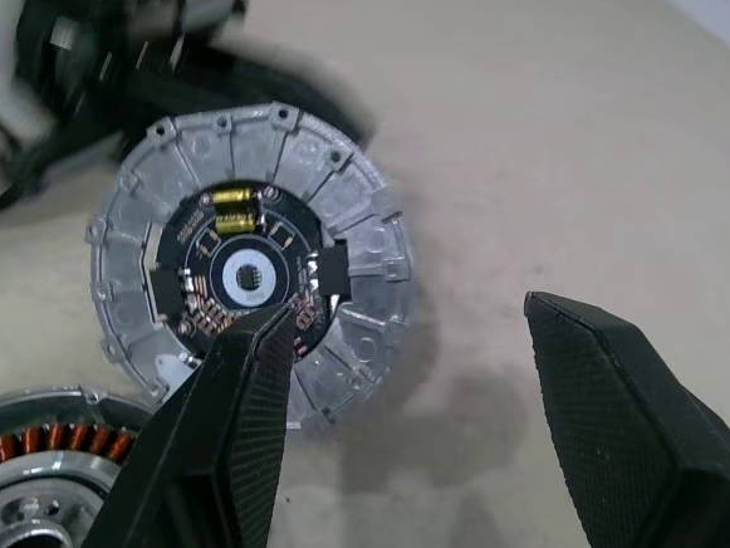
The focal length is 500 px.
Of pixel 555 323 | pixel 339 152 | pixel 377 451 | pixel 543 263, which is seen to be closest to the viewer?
pixel 555 323

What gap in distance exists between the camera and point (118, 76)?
14.7cm

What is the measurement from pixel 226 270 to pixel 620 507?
0.352 ft

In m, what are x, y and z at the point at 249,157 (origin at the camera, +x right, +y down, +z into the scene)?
(-0.030, -0.031, 0.131)

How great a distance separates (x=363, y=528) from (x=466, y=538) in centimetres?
3.6

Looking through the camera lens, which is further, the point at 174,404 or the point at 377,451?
the point at 377,451

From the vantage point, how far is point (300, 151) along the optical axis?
130mm

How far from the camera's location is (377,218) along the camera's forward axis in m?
0.13

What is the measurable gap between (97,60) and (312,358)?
0.350 feet

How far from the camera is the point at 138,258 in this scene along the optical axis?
0.446ft

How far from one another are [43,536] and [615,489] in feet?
0.48

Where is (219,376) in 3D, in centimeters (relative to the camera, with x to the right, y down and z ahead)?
(-2.1, 1.5, 7.1)

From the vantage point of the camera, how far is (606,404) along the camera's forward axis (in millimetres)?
70

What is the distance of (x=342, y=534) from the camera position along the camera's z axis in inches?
6.41

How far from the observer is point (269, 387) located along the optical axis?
0.08 meters

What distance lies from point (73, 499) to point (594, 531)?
0.14 m

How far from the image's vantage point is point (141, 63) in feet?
0.49

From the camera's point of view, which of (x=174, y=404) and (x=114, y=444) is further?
(x=114, y=444)

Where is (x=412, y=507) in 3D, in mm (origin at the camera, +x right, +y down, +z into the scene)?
(17, 82, 172)

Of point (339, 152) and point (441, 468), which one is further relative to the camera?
point (441, 468)

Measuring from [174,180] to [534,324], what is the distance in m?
0.10

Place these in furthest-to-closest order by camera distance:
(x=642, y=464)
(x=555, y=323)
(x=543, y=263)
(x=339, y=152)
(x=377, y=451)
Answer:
(x=543, y=263) > (x=377, y=451) > (x=339, y=152) > (x=555, y=323) > (x=642, y=464)

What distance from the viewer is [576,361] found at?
0.08 metres
